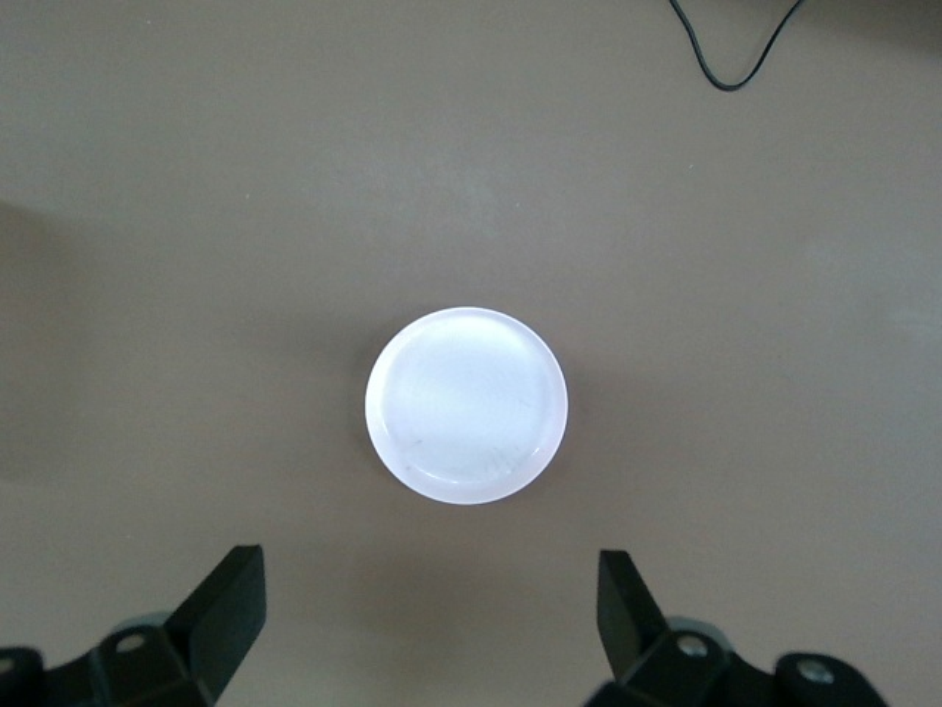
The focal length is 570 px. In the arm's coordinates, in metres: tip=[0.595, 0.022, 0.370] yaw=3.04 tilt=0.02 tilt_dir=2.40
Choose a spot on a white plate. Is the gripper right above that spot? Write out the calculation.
White plate: pixel (465, 389)
Spot straight below the gripper: (452, 369)
Error right in the image ≈ 0.012 m
Error up in the image ≈ -0.020 m
Image right, in the arm's axes = (cos(yaw), sin(yaw)) = (cos(3.04), sin(3.04)) = (-0.995, 0.101)
Image up, in the arm's axes = (-sin(yaw), cos(yaw)) = (-0.101, -0.995)
Move = error right × image right + error up × image up = 0.012 × (-0.995, 0.101) + (-0.020) × (-0.101, -0.995) = (-0.010, 0.021) m
Target = tip + move = (0.595, 0.022) + (-0.010, 0.021) = (0.585, 0.043) m
Length of the move = √((-0.010)² + 0.021²) = 0.023 m
Lined up (within 0.02 m)? 0.023 ≥ 0.02, so no
